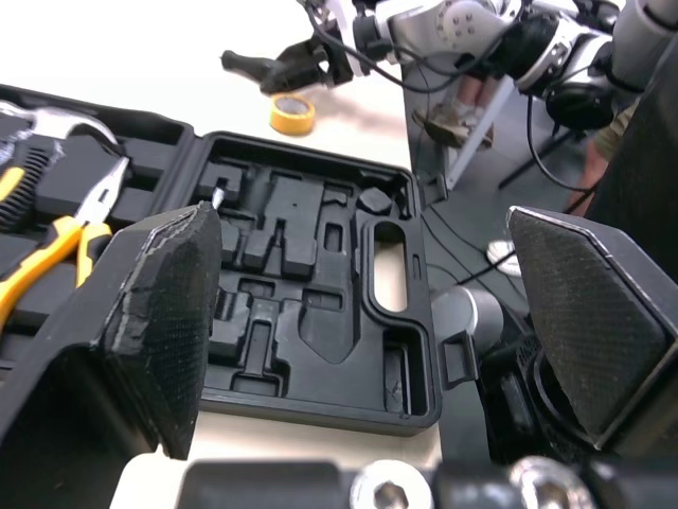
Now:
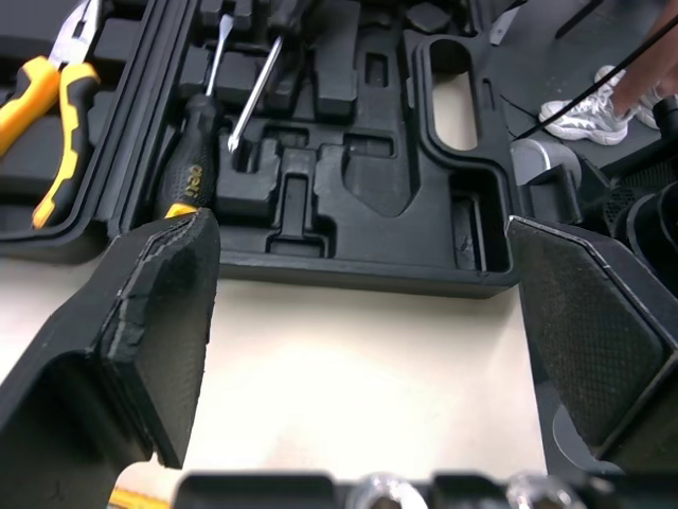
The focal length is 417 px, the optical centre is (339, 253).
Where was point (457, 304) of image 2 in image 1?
[386, 440]
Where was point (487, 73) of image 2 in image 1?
[417, 249]
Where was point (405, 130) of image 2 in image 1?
[352, 289]
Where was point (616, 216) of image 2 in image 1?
[527, 360]
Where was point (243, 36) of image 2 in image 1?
[230, 204]
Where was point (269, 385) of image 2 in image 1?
hidden
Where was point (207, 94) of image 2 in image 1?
hidden
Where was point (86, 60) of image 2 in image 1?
[105, 221]
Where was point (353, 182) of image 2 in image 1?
[307, 331]
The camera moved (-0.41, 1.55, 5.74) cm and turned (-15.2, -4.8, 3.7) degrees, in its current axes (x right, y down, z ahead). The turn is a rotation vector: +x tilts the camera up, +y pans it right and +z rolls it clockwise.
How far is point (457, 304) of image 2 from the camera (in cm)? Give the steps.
Same point in image 1: (386, 440)
Lens distortion: small
Without the rotation = (386, 440) rotated by (15.2, 4.8, -3.7) degrees = (425, 316)
Shift in x = 425 - 457 = -32 px
Pixels from centre = 425 - 339 = 86 px
Depth = (focal length * move right - pixels from centre * move ahead) / shift = (417 * (-0.41) - 86 * 5.74) / (-32) = (-170.97 - 493.64) / (-32) = -664.61 / (-32) = 20.8 cm
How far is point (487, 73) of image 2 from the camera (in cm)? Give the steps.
Same point in image 1: (417, 249)
Lens distortion: small
Without the rotation = (417, 249) rotated by (15.2, 4.8, -3.7) degrees = (454, 128)
Shift in y = 128 - 73 = 55 px
Pixels from centre = 128 - 253 = -125 px
Depth = (focal length * move down - pixels from centre * move ahead) / shift = (417 * 1.55 - (-125) * 5.74) / 55 = (646.35 - (-717.5)) / 55 = 1363.85 / 55 = 24.8 cm
